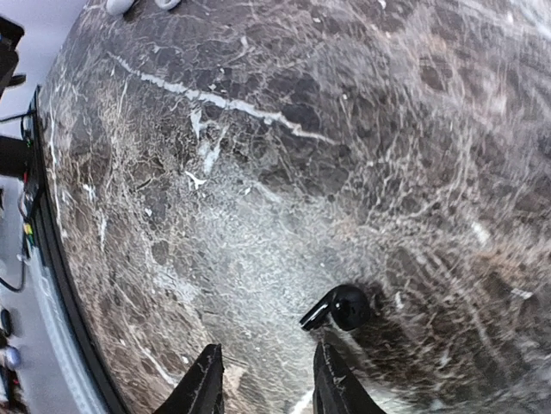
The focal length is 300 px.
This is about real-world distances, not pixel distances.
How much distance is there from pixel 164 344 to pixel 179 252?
0.204 ft

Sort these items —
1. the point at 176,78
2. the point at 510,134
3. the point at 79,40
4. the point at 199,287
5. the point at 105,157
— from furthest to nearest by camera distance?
the point at 79,40, the point at 105,157, the point at 176,78, the point at 199,287, the point at 510,134

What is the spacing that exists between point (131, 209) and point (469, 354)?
8.33 inches

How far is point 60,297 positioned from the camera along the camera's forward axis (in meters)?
0.262

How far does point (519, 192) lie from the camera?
0.081m

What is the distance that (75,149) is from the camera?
26.5 cm

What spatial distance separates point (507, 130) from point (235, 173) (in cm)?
12.6

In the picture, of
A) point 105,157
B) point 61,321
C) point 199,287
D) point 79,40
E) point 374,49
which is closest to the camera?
point 374,49

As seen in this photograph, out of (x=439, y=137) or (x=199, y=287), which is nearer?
(x=439, y=137)

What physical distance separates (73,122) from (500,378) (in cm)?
40.6

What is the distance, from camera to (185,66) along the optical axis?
0.180m

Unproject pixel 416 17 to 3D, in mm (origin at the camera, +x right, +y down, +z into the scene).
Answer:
(69, -87, 105)

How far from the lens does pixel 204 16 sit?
0.584 feet

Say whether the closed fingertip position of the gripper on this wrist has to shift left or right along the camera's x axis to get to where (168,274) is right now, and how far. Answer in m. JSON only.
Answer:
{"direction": "left", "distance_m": 0.060}

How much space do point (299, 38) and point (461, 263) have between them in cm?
12.9

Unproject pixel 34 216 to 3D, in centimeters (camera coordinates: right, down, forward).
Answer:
(-33.1, 1.3, 33.0)

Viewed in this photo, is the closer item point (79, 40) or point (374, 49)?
point (374, 49)

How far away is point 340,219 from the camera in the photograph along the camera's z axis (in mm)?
118

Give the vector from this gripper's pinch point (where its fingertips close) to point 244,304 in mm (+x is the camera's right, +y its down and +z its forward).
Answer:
(-12, -5, 45)

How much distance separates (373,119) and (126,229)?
173 millimetres

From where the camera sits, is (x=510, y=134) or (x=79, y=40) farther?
(x=79, y=40)

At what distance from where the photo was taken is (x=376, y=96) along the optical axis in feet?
0.373

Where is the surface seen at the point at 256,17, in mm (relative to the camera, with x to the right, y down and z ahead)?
(-7, -114, 153)

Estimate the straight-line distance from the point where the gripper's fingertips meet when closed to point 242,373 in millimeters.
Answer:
55

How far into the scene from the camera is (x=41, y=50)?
0.396 m

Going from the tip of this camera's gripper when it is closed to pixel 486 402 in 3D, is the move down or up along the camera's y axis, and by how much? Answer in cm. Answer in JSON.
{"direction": "down", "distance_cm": 2.5}

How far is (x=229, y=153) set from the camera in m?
0.151
